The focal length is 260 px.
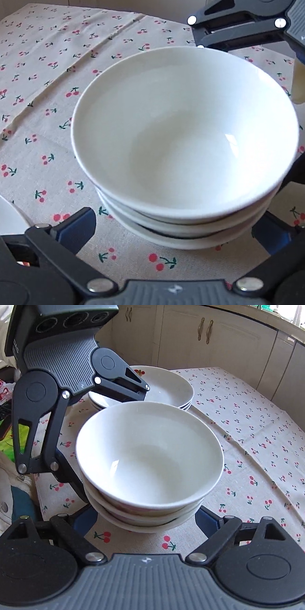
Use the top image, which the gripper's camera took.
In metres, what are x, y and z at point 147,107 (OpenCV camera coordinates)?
(-0.004, -0.029, 0.162)

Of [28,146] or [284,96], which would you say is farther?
[28,146]

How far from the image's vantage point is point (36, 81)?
0.278m

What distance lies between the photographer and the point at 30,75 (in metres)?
0.287

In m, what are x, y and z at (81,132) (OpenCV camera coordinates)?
(-0.036, -0.010, 0.125)

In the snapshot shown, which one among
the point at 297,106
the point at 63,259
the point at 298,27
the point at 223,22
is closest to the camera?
the point at 63,259

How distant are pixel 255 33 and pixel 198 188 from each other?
0.348ft

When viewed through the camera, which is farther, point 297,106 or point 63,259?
point 297,106

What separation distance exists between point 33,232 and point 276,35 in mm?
175

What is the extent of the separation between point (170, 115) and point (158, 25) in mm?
246

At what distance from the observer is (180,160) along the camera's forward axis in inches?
6.19

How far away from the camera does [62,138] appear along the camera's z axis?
0.731 ft

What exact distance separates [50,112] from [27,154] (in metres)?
0.054

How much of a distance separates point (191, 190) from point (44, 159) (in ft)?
0.444

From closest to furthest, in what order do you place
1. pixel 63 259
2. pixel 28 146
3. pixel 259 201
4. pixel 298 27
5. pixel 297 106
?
pixel 63 259 → pixel 259 201 → pixel 298 27 → pixel 28 146 → pixel 297 106

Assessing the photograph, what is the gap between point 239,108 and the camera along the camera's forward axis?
145 mm

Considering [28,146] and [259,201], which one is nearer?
[259,201]

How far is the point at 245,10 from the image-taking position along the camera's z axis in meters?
0.146

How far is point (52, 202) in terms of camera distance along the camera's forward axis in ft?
0.609

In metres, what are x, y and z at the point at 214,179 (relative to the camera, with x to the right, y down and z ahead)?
(0.036, 0.016, 0.145)

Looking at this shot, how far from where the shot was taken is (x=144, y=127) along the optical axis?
16.3cm

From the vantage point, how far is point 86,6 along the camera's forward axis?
2.712 feet

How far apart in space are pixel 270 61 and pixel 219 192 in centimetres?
24.3
